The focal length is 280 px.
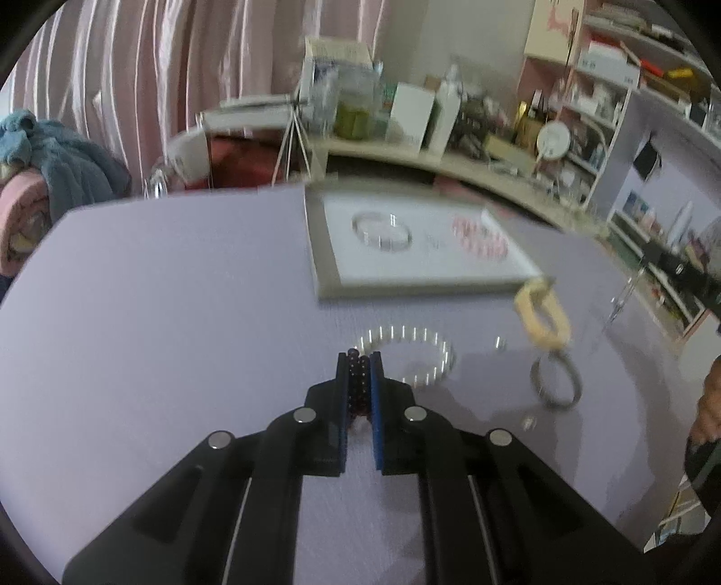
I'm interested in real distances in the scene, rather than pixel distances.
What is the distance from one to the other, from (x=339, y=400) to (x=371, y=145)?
71.5cm

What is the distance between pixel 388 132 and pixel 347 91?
174 mm

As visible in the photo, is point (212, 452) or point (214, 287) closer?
point (212, 452)

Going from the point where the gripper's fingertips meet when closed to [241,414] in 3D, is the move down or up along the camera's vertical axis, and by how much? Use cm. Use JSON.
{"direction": "down", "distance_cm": 4.3}

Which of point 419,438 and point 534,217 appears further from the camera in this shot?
point 534,217

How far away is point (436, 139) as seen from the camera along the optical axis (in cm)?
71.8

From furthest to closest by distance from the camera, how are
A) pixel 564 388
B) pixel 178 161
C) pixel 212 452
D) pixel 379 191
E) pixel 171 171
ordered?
pixel 171 171
pixel 178 161
pixel 379 191
pixel 564 388
pixel 212 452

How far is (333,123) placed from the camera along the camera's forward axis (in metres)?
0.608

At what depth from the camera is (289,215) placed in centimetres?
32.4

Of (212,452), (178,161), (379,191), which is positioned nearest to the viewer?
(212,452)

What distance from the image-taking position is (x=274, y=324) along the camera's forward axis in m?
0.210

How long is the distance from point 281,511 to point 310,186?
0.353 m

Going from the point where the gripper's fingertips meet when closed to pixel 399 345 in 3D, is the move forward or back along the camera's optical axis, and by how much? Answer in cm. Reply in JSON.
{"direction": "forward", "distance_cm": 8.5}

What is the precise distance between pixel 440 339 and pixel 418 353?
0.088 feet

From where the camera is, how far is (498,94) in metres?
0.842

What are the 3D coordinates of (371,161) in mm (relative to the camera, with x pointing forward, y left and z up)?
(762, -38, 396)

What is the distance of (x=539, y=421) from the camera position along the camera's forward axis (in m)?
0.180

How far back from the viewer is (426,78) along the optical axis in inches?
32.16

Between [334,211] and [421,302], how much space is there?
17.0 centimetres

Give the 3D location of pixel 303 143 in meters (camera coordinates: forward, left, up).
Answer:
(0.561, 0.129, 0.345)

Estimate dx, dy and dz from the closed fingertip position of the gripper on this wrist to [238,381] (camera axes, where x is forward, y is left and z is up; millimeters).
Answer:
(40, 83, -25)

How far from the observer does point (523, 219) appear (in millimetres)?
691

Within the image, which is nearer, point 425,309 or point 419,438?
point 419,438

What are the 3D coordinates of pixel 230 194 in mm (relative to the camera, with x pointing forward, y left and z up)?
(344, 183, 141)

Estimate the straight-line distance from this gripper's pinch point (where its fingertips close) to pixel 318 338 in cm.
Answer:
8.4

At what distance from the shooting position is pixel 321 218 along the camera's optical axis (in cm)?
32.6

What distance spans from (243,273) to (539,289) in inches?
11.88
